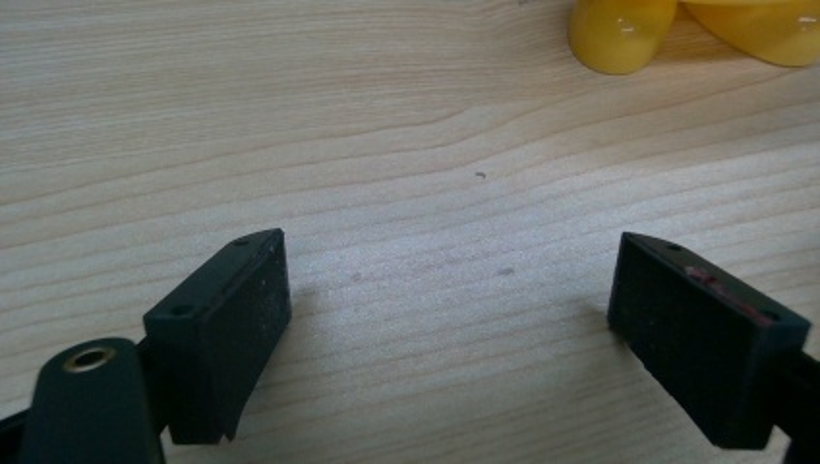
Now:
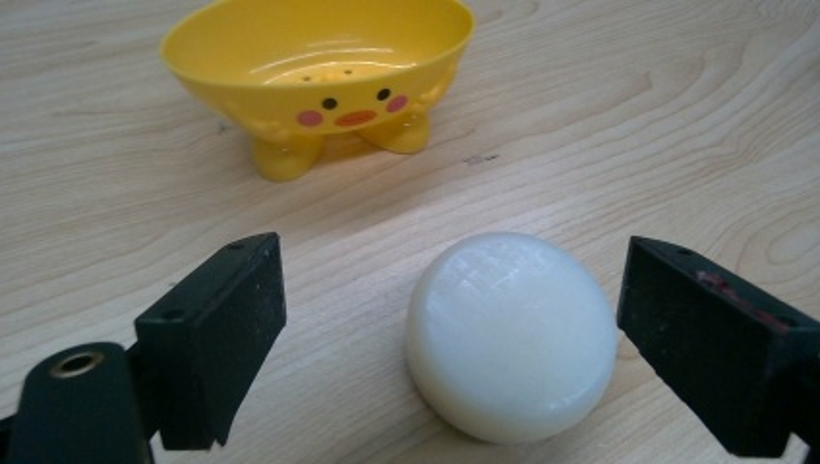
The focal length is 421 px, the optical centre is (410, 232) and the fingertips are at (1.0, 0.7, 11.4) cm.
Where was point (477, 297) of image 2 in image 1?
out of view
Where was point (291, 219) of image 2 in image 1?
[625, 124]
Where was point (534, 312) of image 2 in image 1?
out of view
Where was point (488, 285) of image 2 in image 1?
out of view
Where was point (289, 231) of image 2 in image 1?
[618, 140]
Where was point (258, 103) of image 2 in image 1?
out of view
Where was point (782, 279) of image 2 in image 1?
out of view
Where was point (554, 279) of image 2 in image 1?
out of view
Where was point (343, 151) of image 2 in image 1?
[690, 50]
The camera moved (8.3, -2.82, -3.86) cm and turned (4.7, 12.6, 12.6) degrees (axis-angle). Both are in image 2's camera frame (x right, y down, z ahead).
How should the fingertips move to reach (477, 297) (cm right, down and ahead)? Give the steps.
Match in image 1: out of view, so can't triangulate
Depth by eye ≈ 13.1 cm
Right of the camera = (x - centre x) × depth / focal length = (477 - 410) × 13.1 / 421 = 2.1 cm
Down from the camera = (y - centre y) × depth / focal length = (297 - 232) × 13.1 / 421 = 2.0 cm
Offset = (right, down, depth) - fingertips = (2.1, 2.0, 13.1) - (1.0, 0.7, 11.4) = (1.1, 1.3, 1.7) cm
Would the fingertips close on that exact spot? maybe
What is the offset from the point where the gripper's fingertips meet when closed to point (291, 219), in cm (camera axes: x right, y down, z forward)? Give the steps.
Match in image 1: (625, 124)
Lens distortion: small
Without the rotation = (625, 124) rotated by (-4.7, -12.6, -12.6) degrees = (495, 136)
Parallax in x = 495 - 291 = 204 px
Pixels from centre = 495 - 410 = 85 px
Depth = (focal length × move right - pixels from centre × move ahead) / parallax = (421 × 8.3 - 85 × (-3.86)) / 204 = (3494.3 - (-328.1)) / 204 = 3822.4 / 204 = 18.7 cm
Right of the camera = (x - centre x) × depth / focal length = (291 - 410) × 18.7 / 421 = -5.3 cm
Down from the camera = (y - centre y) × depth / focal length = (219 - 232) × 18.7 / 421 = -0.6 cm
Offset = (right, down, depth) - fingertips = (-5.3, -0.6, 18.7) - (1.0, 0.7, 11.4) = (-6.3, -1.3, 7.3) cm
Would the fingertips close on that exact spot? no
